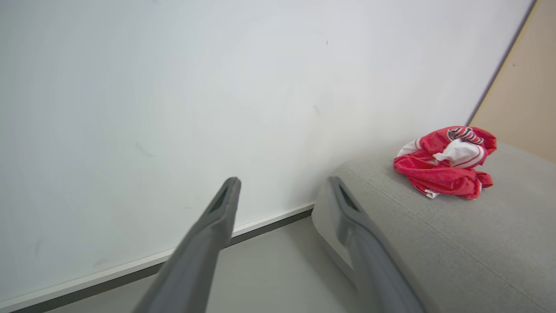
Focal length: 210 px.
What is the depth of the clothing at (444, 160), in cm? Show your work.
Physical size: about 14.3 cm
Endpoints: (444, 193), (445, 128)
Apparent size = sqrt((445 - 444)^2 + (193 - 128)^2) = 65 px
Depth = focal length * physical size / apparent size = 210 * 14.3 / 65 = 46.2 cm
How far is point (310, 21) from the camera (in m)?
0.446
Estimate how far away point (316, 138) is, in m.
0.639
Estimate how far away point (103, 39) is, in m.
0.287
